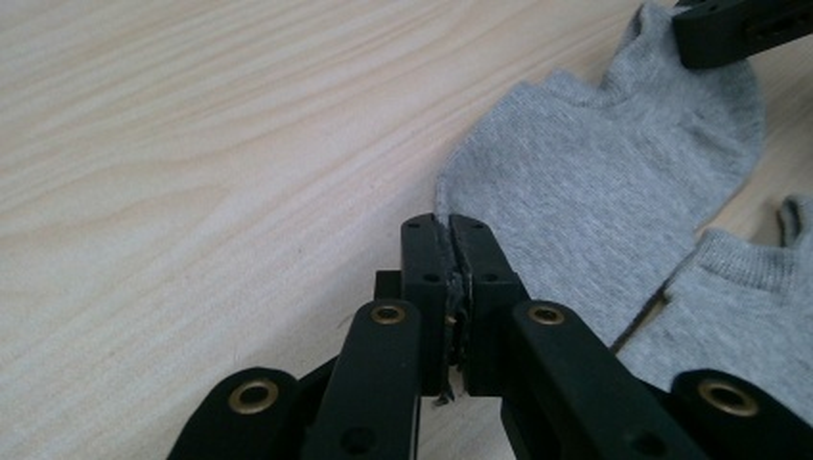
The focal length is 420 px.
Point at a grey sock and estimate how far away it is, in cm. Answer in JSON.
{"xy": [593, 169], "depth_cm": 14.0}
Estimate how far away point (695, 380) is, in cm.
6.0
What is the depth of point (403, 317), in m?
0.071
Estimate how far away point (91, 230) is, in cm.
12.4
